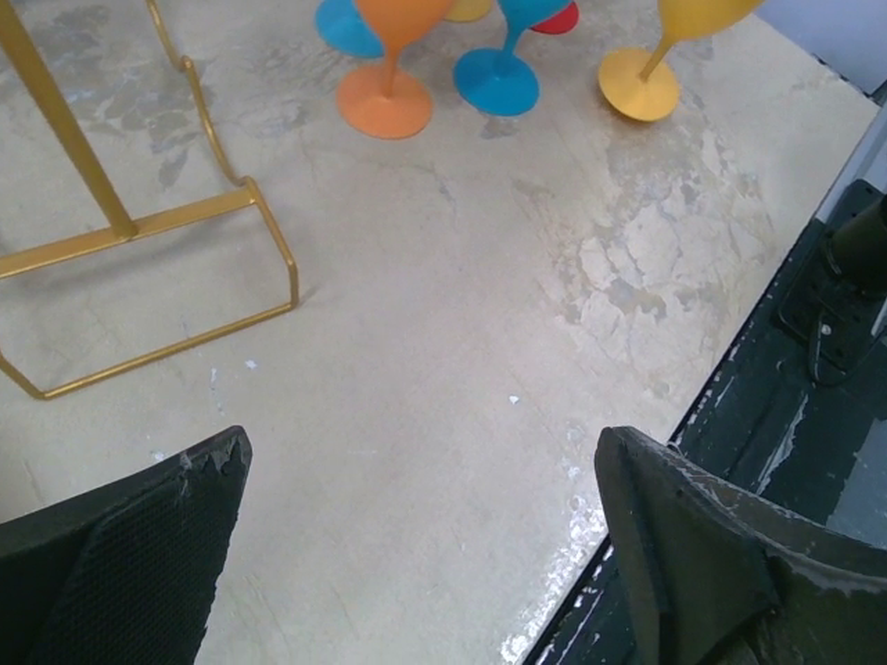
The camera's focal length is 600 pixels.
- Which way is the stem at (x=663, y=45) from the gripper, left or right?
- Right.
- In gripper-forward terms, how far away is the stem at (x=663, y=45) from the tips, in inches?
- Approx. 15.9in.
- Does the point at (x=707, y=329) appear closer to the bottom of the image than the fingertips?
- No.
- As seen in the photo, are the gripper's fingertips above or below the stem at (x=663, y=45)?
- Below.
